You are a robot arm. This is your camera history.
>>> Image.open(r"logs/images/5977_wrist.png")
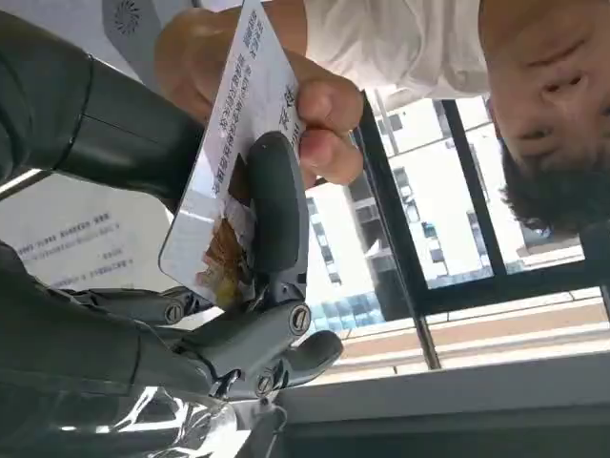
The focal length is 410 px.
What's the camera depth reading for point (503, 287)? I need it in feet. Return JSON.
{"value_ft": 9.5}
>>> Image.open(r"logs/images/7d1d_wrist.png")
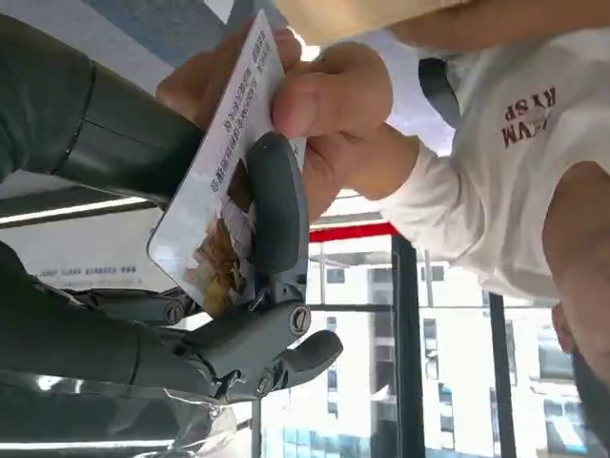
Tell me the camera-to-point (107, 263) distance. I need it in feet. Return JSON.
{"value_ft": 10.1}
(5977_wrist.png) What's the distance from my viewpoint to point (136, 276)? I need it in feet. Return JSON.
{"value_ft": 9.5}
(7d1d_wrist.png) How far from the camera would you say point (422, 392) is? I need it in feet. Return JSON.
{"value_ft": 9.3}
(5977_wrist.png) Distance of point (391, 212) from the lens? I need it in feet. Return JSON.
{"value_ft": 10.1}
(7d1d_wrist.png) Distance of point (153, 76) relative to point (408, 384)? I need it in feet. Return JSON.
{"value_ft": 8.1}
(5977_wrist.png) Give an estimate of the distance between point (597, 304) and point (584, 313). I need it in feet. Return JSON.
{"value_ft": 0.3}
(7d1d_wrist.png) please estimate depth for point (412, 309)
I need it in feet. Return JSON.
{"value_ft": 9.7}
